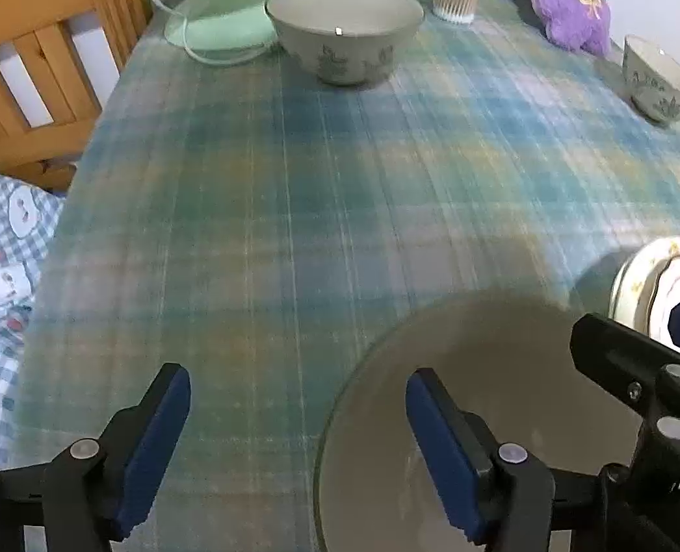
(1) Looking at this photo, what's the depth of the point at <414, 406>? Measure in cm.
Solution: 10.5
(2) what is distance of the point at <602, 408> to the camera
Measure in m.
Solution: 0.130
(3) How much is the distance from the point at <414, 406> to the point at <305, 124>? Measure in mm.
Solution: 238
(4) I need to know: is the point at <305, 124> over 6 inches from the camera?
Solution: yes
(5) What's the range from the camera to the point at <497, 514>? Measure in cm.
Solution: 6.3
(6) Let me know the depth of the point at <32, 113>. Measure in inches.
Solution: 20.4
